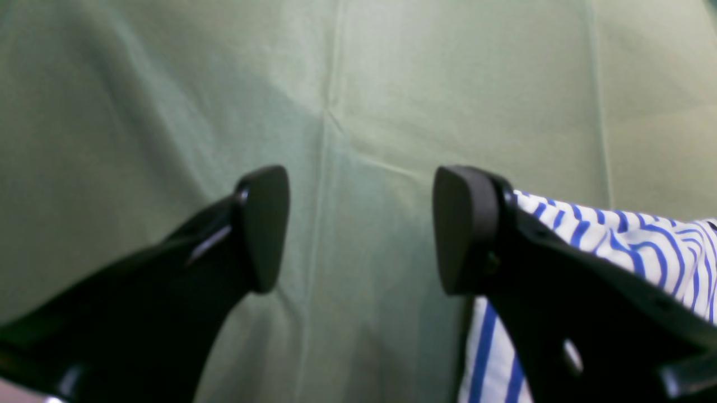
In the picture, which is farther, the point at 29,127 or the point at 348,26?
the point at 348,26

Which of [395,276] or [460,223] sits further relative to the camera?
[395,276]

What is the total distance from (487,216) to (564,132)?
0.773 feet

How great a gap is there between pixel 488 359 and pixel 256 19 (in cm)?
29.1

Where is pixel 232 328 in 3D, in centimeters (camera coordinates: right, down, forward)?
(-7.8, 7.4, 18.0)

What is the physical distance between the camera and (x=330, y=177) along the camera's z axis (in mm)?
214

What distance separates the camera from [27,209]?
17.4 centimetres

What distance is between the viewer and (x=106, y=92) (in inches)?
7.80

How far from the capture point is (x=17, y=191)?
17.5 centimetres

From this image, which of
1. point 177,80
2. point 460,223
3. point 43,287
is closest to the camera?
point 460,223

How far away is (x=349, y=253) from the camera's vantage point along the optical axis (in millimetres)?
203

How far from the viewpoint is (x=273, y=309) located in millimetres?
186

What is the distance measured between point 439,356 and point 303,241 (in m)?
0.12

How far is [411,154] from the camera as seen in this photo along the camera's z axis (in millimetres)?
229

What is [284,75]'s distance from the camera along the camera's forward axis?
0.23 m

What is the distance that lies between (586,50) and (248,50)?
305 millimetres

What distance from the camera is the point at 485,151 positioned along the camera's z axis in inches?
9.47

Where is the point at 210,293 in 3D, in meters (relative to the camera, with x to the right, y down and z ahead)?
(-0.038, 0.022, 0.075)

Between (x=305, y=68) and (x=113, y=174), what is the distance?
0.15 m

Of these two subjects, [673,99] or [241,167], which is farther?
[673,99]

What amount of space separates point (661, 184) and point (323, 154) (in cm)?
29.4

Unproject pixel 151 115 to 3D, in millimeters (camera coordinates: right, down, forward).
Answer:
(-141, -60, 200)

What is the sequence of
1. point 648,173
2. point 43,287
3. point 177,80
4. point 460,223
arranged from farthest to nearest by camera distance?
1. point 648,173
2. point 177,80
3. point 43,287
4. point 460,223
